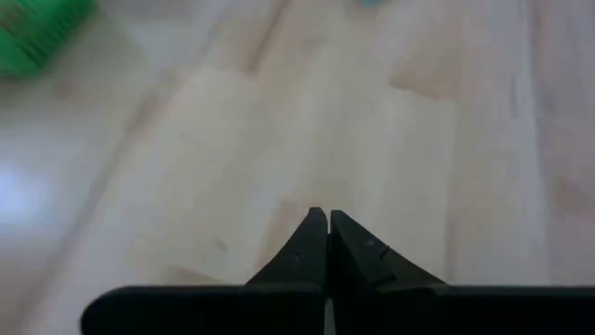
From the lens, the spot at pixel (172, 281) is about 0.174 m away.
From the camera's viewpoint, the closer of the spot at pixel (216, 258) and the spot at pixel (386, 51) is the spot at pixel (216, 258).
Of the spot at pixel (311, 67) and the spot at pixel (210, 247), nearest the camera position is the spot at pixel (210, 247).
